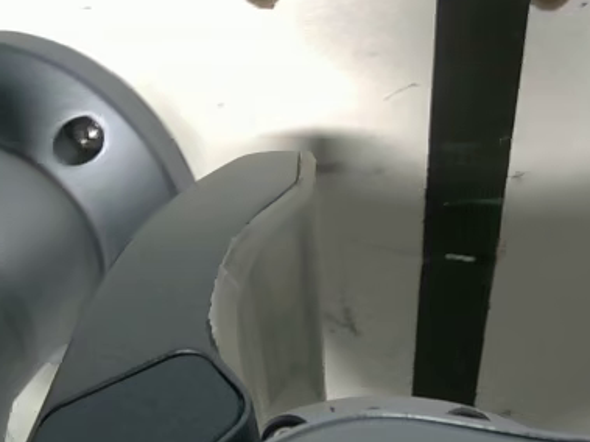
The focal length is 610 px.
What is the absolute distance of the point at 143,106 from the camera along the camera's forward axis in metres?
0.165

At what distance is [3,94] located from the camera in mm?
156

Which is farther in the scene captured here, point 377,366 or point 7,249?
point 377,366

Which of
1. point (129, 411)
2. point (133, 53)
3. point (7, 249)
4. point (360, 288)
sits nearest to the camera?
point (129, 411)

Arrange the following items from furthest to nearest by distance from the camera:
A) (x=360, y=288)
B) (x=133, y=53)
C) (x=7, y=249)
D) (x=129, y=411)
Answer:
(x=360, y=288) > (x=133, y=53) > (x=7, y=249) > (x=129, y=411)

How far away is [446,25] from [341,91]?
29 mm

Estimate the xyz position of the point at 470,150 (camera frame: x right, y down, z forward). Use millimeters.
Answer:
(44, -18, 151)

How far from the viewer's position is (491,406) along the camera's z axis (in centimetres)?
19.3

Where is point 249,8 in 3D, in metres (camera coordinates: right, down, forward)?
(-0.011, -0.051, 0.146)

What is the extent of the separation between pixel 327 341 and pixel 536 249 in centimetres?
7.1

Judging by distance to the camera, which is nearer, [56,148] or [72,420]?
[72,420]

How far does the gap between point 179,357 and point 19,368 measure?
0.272 feet

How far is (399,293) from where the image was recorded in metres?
0.179

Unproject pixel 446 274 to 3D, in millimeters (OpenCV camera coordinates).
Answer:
(43, 15, 172)

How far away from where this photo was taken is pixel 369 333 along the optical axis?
19.0cm

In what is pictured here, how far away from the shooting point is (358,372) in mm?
199

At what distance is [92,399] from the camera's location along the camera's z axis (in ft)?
0.233

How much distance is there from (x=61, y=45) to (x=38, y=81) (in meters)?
0.014

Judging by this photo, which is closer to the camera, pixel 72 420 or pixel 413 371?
pixel 72 420

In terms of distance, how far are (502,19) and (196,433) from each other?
0.365 feet

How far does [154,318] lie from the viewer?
0.080 m

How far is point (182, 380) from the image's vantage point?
0.234 feet

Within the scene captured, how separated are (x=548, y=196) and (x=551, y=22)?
0.044 m
